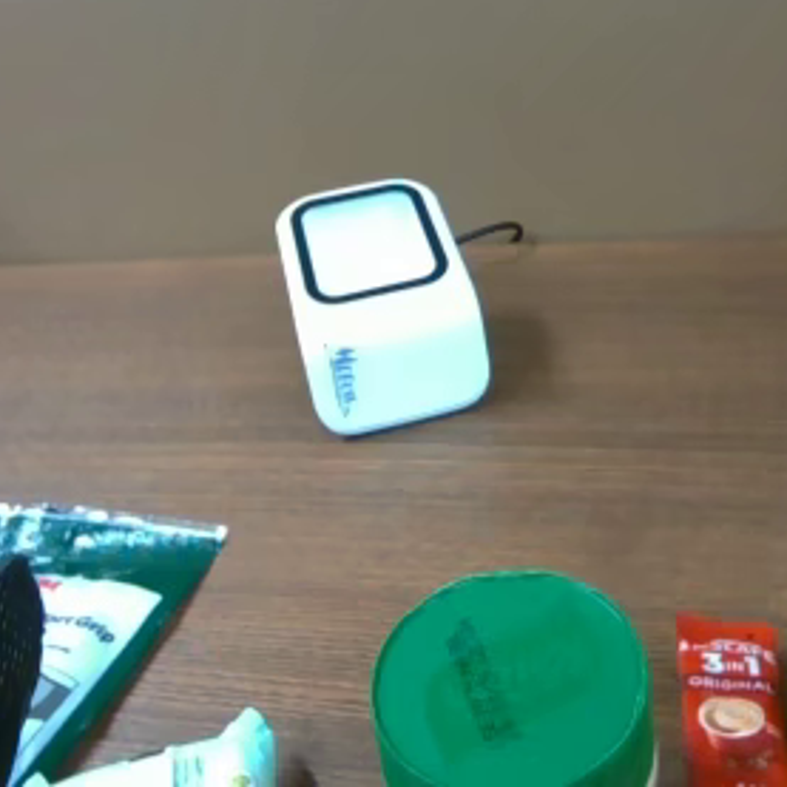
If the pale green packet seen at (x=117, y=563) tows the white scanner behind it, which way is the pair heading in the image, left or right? left
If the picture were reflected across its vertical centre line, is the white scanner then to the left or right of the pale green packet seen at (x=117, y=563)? left
